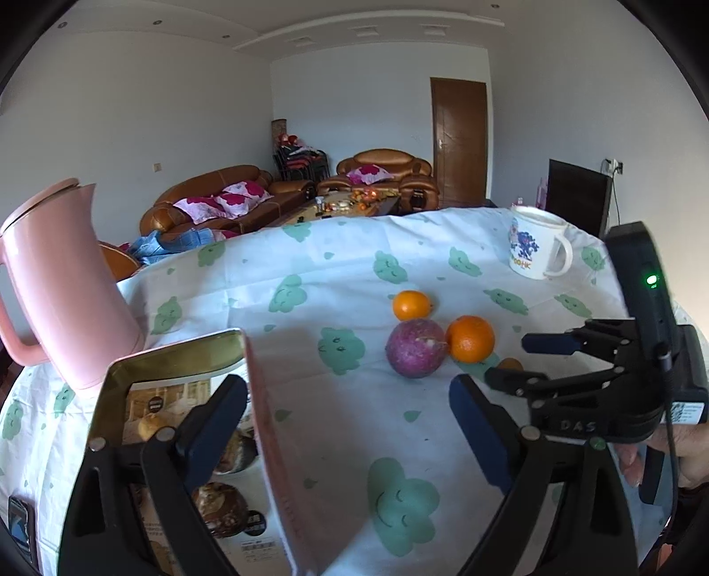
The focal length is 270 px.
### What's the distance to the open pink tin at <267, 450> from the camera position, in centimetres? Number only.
13.3

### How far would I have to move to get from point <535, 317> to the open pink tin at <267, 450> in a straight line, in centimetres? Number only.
31.2

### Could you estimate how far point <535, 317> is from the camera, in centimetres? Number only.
26.9

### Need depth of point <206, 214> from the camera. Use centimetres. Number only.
200.8

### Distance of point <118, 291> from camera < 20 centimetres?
no

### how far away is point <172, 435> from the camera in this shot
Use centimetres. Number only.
6.4

